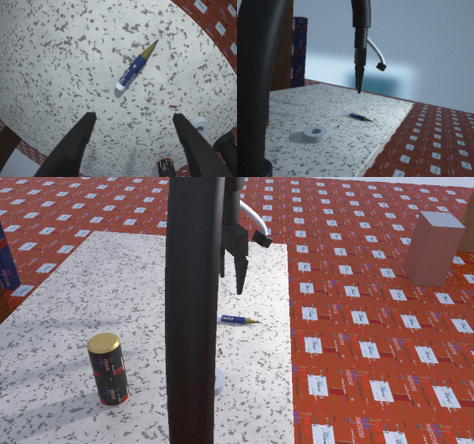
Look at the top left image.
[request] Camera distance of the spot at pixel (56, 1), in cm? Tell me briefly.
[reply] Relative to the camera, the spot at pixel (56, 1) sits at a depth of 15.3 cm.
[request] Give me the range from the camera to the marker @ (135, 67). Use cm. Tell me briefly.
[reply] From the viewpoint of this photo, the marker @ (135, 67) is 17.7 cm away.
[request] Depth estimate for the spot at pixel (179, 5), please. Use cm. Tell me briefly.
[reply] Measured from the camera, the spot at pixel (179, 5) is 73.2 cm away.
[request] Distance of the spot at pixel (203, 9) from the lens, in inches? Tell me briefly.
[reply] In this image, the depth of the spot at pixel (203, 9) is roughly 27.2 in.
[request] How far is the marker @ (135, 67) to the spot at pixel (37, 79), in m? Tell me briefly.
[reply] As the crow flies, the marker @ (135, 67) to the spot at pixel (37, 79) is 0.224 m.
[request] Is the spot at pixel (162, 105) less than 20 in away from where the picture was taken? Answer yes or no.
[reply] yes
